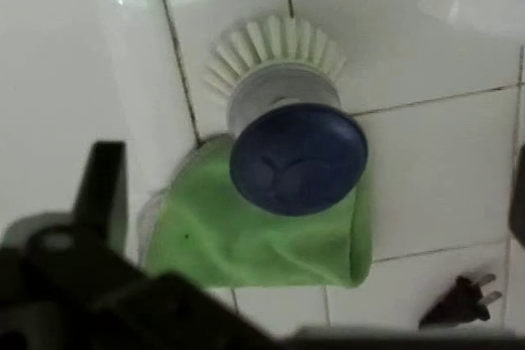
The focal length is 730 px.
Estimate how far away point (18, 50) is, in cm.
57.2
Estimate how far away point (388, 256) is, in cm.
43.4
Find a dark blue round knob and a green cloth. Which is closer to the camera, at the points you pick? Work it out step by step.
Dark blue round knob: at (299, 152), depth ≈ 28.9 cm
Green cloth: at (234, 246), depth ≈ 39.5 cm
Comparison: 28.9 < 39.5
Closer: dark blue round knob
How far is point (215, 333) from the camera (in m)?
0.088
